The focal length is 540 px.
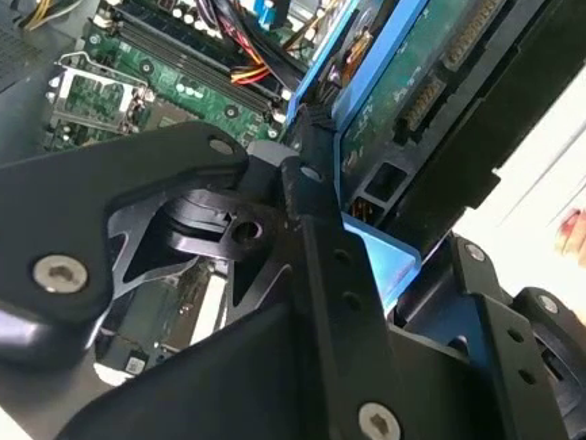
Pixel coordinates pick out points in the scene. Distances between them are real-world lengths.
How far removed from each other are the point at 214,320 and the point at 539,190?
324 mm

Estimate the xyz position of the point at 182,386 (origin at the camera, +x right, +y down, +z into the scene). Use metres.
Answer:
(-0.013, 0.020, 0.065)

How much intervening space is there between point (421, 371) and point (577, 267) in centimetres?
44.9

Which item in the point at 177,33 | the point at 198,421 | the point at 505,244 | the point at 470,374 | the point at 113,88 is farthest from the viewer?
the point at 505,244

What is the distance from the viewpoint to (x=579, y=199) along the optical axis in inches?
19.08

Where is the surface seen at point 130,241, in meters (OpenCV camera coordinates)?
(-0.028, 0.004, 0.094)

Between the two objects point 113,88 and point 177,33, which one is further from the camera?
point 113,88

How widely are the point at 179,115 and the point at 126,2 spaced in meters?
0.097

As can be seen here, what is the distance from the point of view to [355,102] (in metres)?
0.140

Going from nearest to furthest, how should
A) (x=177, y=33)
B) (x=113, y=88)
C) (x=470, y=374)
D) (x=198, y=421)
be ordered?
1. (x=198, y=421)
2. (x=470, y=374)
3. (x=177, y=33)
4. (x=113, y=88)

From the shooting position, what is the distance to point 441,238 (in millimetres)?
124

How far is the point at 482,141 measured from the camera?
0.112 metres

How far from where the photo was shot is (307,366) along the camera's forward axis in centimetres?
7.1

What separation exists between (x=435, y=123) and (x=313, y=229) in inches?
1.58

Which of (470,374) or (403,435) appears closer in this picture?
(403,435)

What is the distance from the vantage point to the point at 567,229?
1.610ft

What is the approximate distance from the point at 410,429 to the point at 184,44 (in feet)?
1.245

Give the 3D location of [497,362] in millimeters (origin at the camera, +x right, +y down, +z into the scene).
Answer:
(32, 22, 83)

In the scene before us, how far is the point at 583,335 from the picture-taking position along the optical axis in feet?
0.361

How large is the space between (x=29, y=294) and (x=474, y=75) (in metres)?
0.088

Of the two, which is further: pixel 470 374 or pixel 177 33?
pixel 177 33

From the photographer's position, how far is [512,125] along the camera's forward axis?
0.358 feet

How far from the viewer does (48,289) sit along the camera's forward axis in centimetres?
6.6
